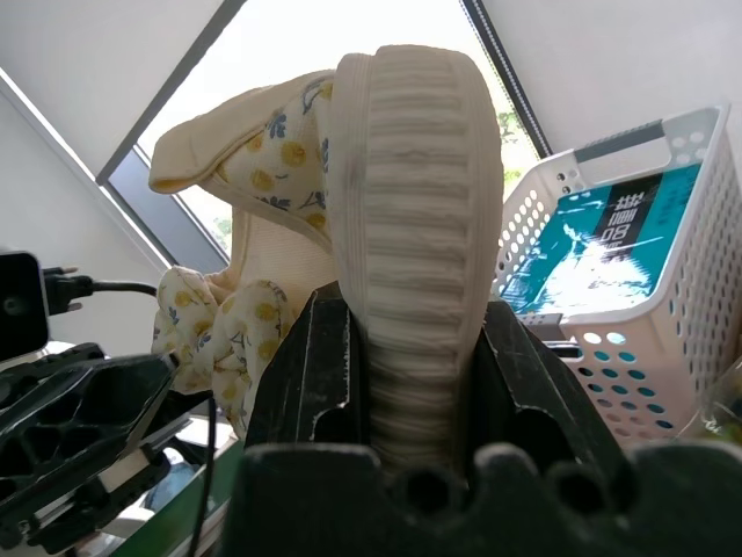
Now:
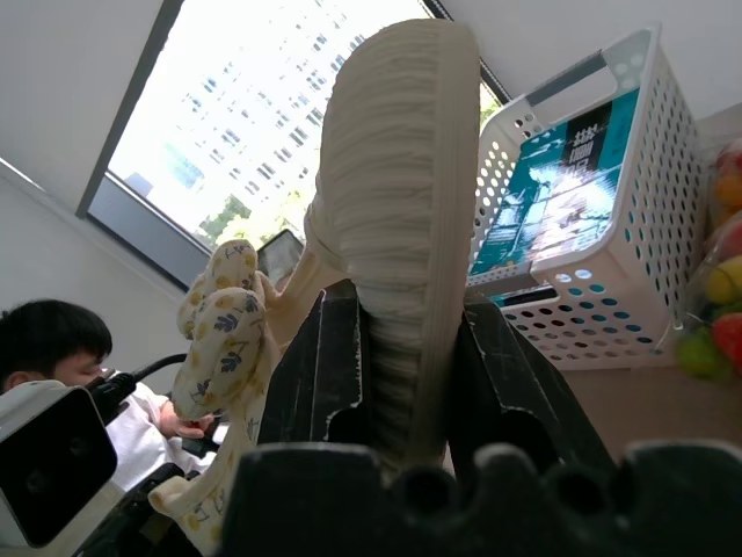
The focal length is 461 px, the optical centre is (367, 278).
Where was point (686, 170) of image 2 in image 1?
[731, 256]
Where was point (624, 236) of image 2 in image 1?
[668, 306]
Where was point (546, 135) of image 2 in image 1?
[586, 194]
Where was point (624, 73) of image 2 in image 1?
[680, 148]
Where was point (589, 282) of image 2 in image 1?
[620, 348]
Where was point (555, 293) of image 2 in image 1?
[579, 353]
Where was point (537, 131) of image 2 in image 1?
[578, 189]
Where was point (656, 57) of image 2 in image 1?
[721, 136]
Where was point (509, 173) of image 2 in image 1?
[542, 225]
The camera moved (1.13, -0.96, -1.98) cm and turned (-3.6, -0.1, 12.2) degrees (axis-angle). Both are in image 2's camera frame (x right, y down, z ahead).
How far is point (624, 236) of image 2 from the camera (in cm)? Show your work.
Match in image 1: (668, 306)
Lens distortion: small
With the camera's turn undone = (668, 306) rotated by (3.6, 0.1, -12.2) degrees = (666, 213)
Disparity in x = 666 − 624 = 42 px
Pixels from centre = 666 − 367 = 299 px
Depth = (focal length × move right − pixels from centre × move ahead) / disparity = (461 × 1.13 − 299 × (-1.98)) / 42 = (520.93 − (-592.02)) / 42 = 1112.95 / 42 = 26.5 cm
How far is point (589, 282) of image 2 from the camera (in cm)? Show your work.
Match in image 1: (620, 348)
Lens distortion: small
With the camera's turn undone = (620, 348) rotated by (3.6, 0.1, -12.2) degrees = (626, 264)
Disparity in x = 626 − 589 = 37 px
Pixels from centre = 626 − 367 = 259 px
Depth = (focal length × move right − pixels from centre × move ahead) / disparity = (461 × 1.13 − 259 × (-1.98)) / 37 = (520.93 − (-512.82)) / 37 = 1033.75 / 37 = 27.9 cm
